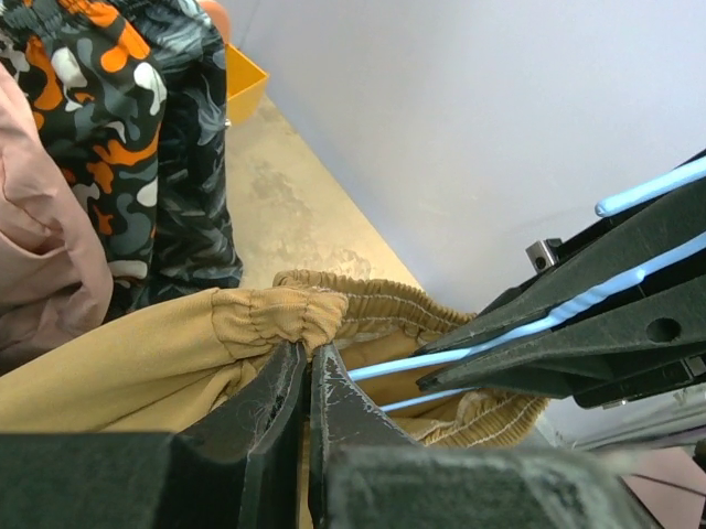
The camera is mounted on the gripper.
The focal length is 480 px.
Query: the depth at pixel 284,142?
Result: 36.4 inches
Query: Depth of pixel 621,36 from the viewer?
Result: 24.8 inches
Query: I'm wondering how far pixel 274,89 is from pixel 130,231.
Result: 27.2 inches
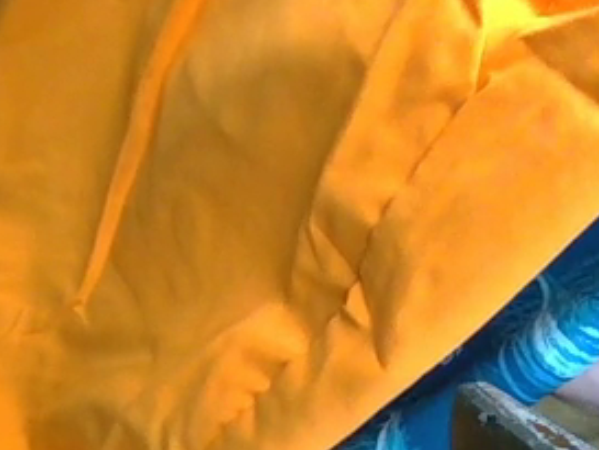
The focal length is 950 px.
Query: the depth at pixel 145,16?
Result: 13.3 inches
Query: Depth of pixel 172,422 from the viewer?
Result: 11.2 inches
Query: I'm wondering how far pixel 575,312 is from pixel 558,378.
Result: 0.7 inches
